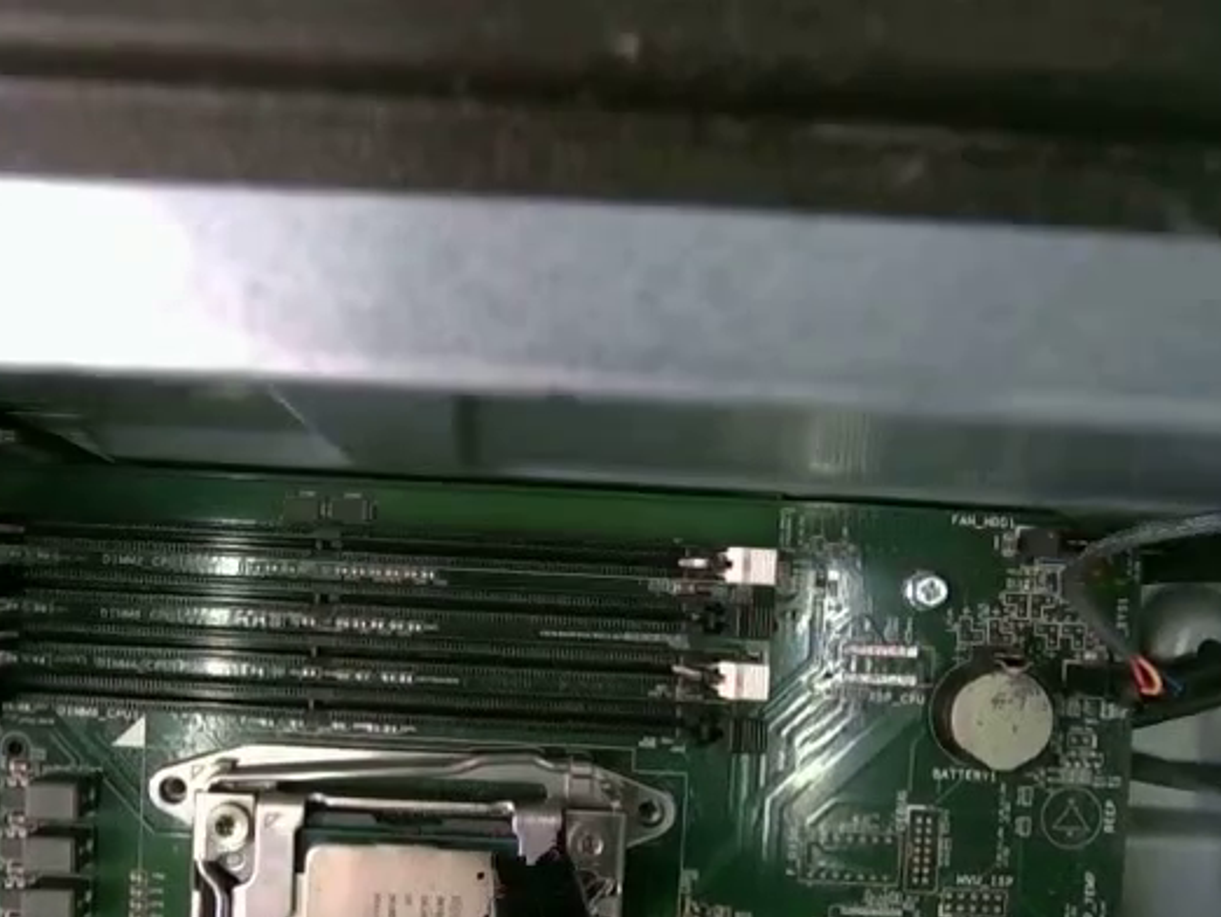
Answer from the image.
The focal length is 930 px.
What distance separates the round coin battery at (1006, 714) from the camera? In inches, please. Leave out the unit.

7.0

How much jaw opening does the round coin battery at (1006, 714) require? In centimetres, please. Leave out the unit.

2.3

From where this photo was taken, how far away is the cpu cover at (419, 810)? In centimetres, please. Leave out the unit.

17.9

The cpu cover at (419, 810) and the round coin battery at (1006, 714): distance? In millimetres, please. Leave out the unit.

114

